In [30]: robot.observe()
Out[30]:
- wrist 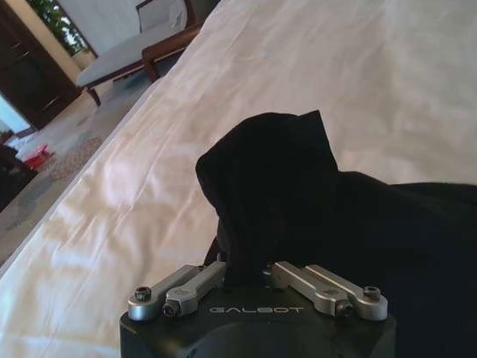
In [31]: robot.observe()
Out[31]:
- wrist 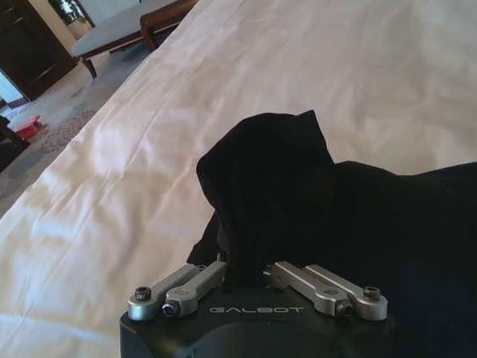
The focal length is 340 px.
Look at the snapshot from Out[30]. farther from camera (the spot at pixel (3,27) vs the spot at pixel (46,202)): the spot at pixel (3,27)
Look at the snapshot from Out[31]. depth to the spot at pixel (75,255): 40 cm
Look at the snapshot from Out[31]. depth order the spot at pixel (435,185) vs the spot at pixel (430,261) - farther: the spot at pixel (435,185)
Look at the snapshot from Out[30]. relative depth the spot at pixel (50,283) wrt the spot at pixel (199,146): -9 cm
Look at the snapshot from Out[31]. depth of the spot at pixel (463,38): 40 cm
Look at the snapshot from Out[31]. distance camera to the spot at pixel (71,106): 330 cm
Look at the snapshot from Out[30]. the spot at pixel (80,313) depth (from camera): 43 cm
